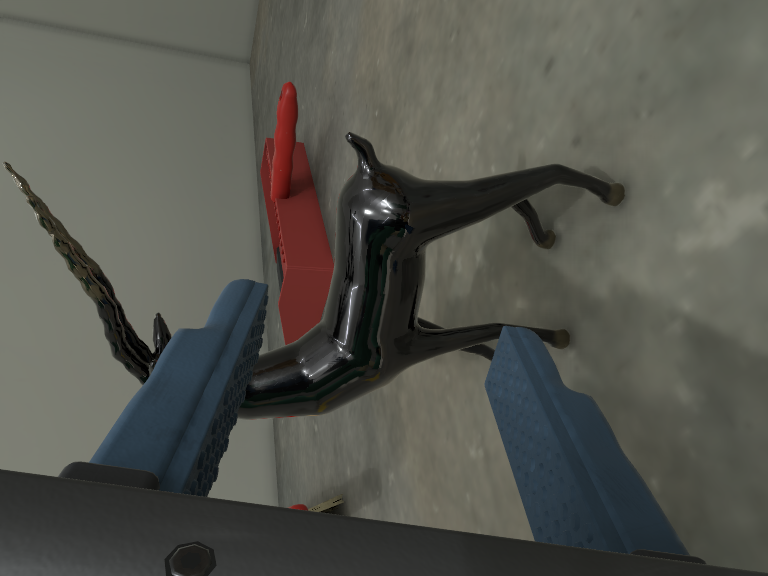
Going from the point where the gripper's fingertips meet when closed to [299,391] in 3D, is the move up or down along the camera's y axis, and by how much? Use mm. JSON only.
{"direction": "down", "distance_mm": 23}

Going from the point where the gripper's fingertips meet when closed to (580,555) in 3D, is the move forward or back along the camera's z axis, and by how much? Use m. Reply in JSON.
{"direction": "back", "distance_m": 0.087}

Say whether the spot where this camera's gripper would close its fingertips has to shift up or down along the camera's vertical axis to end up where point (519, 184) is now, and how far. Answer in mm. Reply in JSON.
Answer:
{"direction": "up", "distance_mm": 47}

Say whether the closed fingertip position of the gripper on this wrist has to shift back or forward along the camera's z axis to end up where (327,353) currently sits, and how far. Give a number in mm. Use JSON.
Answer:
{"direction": "forward", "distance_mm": 45}

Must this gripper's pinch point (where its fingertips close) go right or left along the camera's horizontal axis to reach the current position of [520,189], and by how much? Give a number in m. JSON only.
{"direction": "right", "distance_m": 0.046}

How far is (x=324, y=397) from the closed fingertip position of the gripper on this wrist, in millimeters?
57

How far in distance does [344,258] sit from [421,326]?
0.055m

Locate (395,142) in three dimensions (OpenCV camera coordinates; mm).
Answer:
(8, -107, 410)

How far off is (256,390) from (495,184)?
0.108 m

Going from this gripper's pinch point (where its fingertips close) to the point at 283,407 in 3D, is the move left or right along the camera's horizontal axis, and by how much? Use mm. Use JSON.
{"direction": "left", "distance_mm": 35}

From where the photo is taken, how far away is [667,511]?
0.575 feet

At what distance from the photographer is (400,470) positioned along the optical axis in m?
0.372

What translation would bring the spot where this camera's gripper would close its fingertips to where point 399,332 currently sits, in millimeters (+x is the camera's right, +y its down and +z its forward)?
(6, 2, 43)

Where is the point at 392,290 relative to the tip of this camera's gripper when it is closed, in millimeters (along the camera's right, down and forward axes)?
(4, -12, 34)

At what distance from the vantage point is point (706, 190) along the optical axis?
0.168 meters

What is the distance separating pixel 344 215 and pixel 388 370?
2.25 inches

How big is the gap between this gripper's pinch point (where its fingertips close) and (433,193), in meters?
0.053

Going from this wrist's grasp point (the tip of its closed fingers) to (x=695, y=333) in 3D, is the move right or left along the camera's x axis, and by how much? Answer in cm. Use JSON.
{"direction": "right", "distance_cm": 9.5}

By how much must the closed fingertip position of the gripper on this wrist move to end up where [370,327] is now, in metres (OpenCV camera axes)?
(-0.004, 0.000, 0.039)

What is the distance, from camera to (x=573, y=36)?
22.9 centimetres
